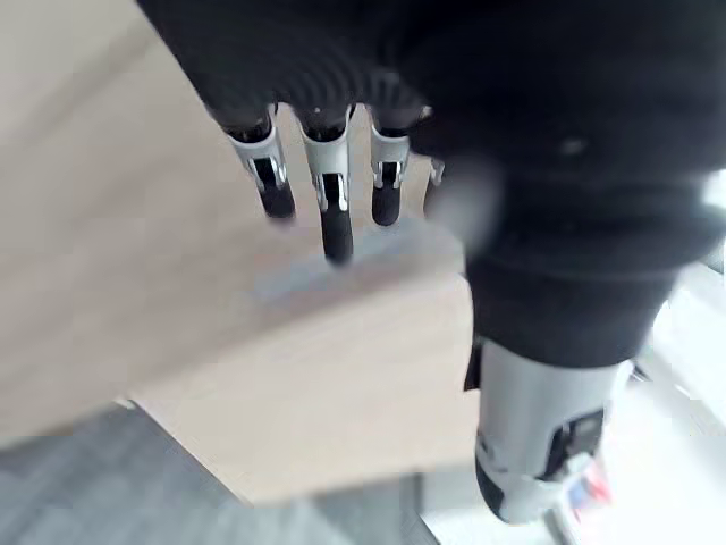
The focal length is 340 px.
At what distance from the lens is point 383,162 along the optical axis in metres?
0.149

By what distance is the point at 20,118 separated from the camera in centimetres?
33.3

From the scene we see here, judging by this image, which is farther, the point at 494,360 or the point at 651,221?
the point at 494,360

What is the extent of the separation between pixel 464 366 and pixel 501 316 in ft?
1.824

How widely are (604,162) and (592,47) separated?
0.014m

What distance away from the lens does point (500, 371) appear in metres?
0.073

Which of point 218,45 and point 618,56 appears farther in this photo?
point 218,45

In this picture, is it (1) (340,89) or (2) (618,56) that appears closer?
(2) (618,56)

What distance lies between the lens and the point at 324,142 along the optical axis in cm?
13.6

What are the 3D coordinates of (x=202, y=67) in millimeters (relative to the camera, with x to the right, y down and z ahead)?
(-35, -44, 71)

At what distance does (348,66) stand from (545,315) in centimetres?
5.7

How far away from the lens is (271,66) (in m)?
0.068

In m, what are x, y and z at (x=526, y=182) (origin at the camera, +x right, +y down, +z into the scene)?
(0.024, -0.016, 0.054)

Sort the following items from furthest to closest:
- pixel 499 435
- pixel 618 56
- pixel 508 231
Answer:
1. pixel 499 435
2. pixel 508 231
3. pixel 618 56

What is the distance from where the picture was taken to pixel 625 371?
6.8 cm

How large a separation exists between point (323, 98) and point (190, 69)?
29 millimetres

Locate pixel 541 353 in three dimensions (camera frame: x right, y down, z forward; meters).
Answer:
(0.031, 0.013, 0.064)

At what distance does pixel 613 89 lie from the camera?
0.135 ft

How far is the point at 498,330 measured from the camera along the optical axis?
0.068 meters

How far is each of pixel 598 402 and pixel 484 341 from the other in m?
0.024

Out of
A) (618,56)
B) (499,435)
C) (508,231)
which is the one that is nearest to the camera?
(618,56)

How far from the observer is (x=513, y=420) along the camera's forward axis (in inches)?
3.05
